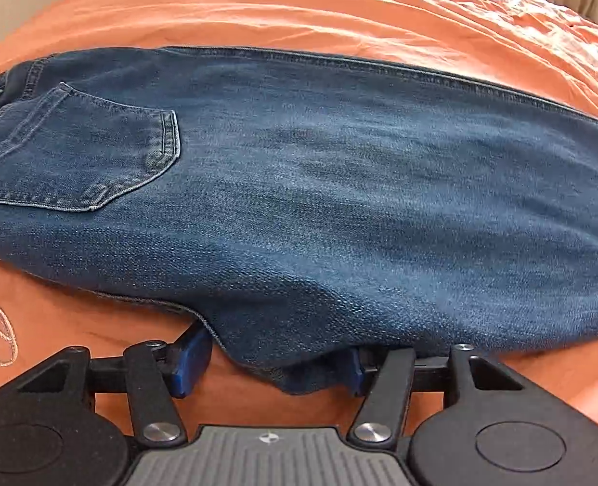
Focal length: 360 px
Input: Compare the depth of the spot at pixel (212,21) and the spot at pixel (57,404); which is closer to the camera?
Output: spot at pixel (57,404)
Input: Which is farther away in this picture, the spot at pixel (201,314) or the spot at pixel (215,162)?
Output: spot at pixel (215,162)
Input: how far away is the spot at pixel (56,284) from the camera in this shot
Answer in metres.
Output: 0.161
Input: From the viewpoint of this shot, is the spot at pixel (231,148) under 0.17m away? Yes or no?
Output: No.
